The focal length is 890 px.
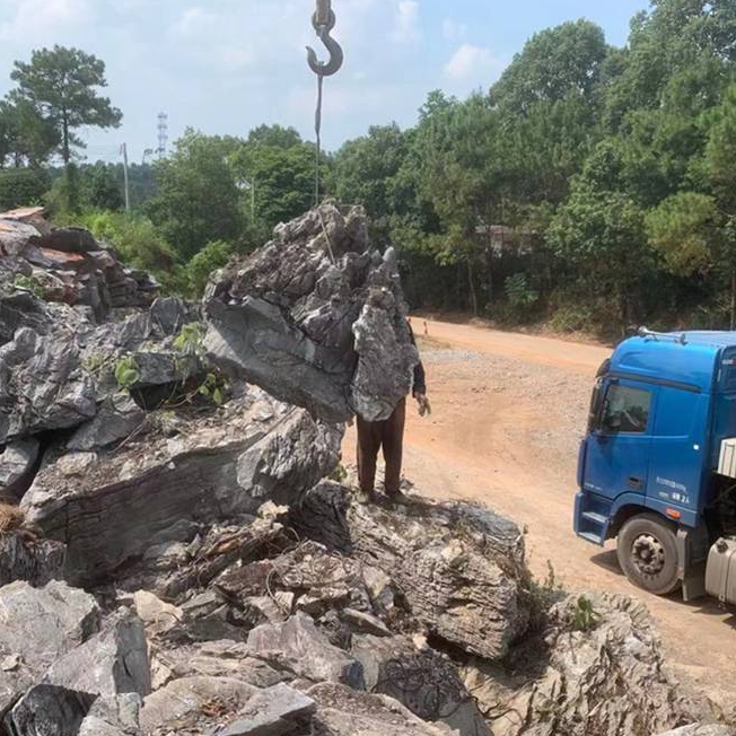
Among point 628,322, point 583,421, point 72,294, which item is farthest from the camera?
point 628,322

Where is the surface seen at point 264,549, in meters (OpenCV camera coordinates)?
(-0.79, 1.39, 6.74)

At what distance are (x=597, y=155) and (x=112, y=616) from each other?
25.9 m

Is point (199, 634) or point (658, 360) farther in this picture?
point (658, 360)

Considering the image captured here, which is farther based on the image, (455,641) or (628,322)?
(628,322)

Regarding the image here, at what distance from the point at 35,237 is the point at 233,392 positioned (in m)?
11.9

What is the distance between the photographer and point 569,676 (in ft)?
20.6

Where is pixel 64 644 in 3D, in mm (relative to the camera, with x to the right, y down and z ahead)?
(-1605, 1461, 4636)

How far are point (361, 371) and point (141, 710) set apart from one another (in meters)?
3.72

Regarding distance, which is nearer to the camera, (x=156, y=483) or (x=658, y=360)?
(x=156, y=483)

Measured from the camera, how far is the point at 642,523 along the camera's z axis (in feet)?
30.7

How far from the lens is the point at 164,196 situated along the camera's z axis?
30539 mm

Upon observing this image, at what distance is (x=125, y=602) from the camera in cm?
613

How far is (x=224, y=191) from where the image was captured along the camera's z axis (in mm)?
30798

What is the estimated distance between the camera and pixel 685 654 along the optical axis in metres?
8.17

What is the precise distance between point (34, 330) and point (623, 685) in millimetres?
7227

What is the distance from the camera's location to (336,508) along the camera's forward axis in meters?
7.48

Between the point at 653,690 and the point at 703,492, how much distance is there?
294cm

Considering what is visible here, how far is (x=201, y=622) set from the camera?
584 centimetres

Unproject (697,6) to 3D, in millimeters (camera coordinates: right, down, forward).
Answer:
(13477, -14787, 37455)

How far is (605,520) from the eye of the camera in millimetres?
9731

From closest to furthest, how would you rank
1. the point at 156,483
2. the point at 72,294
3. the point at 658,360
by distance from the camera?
the point at 156,483
the point at 658,360
the point at 72,294

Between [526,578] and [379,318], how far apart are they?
2.42m
